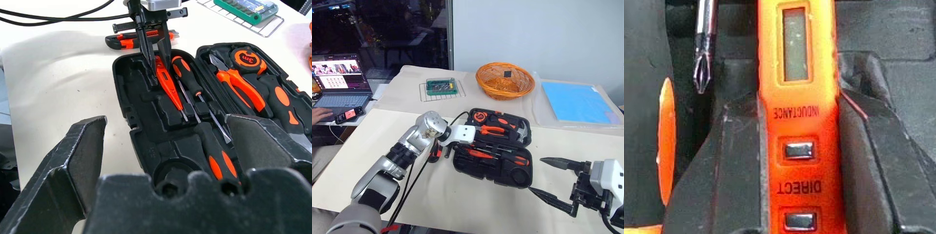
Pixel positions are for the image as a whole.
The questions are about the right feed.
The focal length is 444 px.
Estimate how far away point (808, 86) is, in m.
0.088
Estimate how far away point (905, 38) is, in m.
0.117
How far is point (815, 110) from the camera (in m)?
0.087
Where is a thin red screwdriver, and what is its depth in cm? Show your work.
Pixel: (797, 37)
Endpoints: (759, 41), (835, 36)
Size in pixels = √((835 - 759)² + (41 - 36)²) = 76 px
Physical size ≈ 1.6 cm
Depth = focal length · physical size / size in pixels = 444 · 1.6 / 76 = 9.3 cm
